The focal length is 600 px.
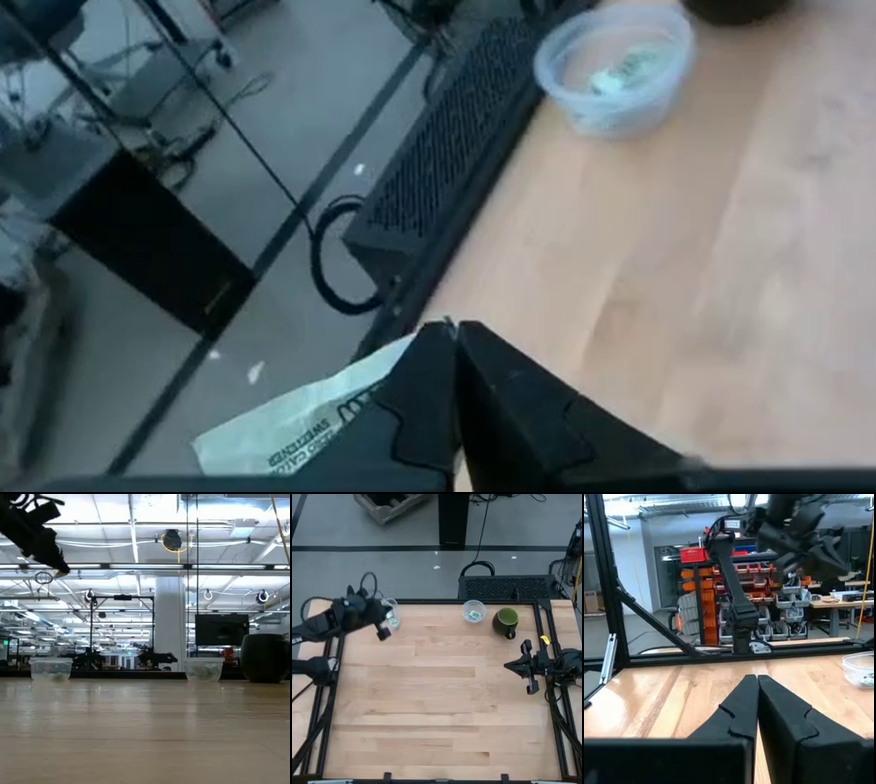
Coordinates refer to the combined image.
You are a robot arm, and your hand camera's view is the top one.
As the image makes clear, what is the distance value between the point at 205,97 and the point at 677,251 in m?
2.57

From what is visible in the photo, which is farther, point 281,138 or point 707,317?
point 281,138

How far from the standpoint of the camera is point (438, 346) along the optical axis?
93 mm

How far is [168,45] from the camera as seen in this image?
265.9 centimetres

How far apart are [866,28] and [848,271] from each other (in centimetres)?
20.7

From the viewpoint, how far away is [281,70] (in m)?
2.47

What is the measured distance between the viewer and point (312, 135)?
6.896 feet

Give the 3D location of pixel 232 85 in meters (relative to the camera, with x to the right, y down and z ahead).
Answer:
(-0.903, -0.706, 2.548)

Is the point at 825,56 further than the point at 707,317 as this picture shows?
Yes

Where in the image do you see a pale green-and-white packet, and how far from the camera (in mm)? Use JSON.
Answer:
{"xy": [290, 426], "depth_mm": 113}

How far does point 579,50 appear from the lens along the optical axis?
0.48 m

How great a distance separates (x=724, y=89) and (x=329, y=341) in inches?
48.67

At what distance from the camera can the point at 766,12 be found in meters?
0.45

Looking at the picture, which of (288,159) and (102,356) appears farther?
(288,159)

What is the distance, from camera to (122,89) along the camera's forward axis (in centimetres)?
260.1

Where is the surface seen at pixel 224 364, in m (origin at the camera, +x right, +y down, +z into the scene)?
(-0.591, 0.324, 1.606)

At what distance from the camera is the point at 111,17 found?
9.494ft

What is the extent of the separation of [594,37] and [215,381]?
1.42 meters
